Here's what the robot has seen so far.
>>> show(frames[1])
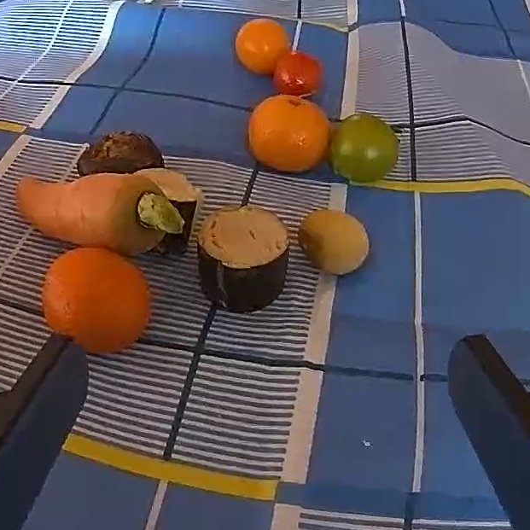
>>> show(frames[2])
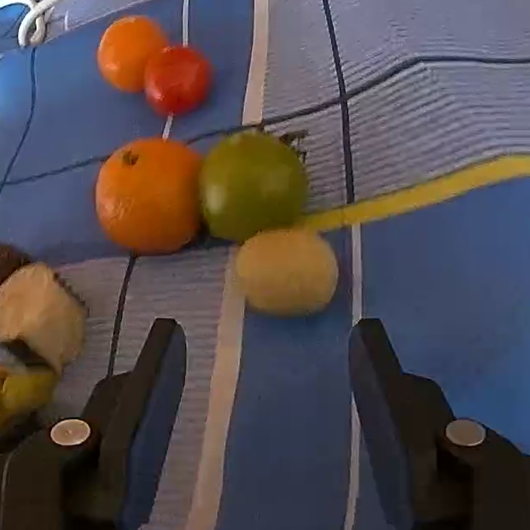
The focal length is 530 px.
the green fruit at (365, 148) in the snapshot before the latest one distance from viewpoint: 24.1 cm
